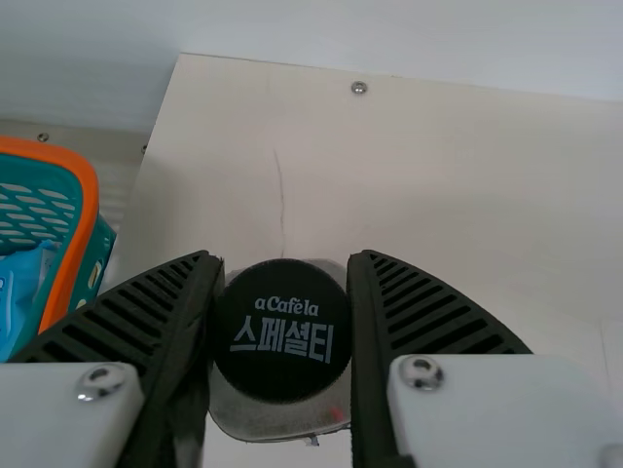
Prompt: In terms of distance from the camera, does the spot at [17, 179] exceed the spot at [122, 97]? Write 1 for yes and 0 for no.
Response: 0

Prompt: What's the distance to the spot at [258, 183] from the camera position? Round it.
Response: 30 centimeters

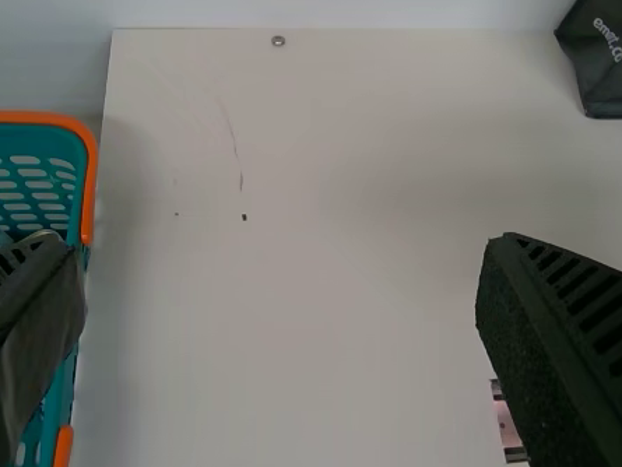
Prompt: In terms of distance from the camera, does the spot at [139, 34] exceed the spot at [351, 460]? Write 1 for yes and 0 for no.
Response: 1

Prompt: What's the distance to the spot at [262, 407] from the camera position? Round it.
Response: 41 centimeters

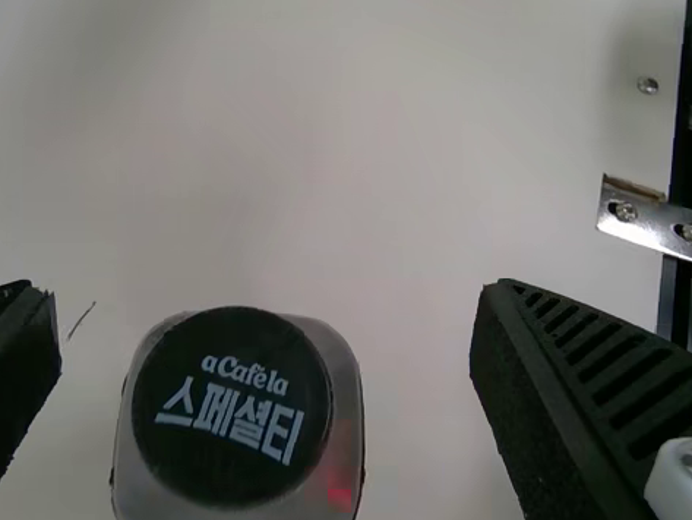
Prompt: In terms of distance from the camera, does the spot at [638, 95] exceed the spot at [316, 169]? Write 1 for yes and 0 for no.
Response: 1

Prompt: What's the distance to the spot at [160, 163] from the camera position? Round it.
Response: 31 centimeters

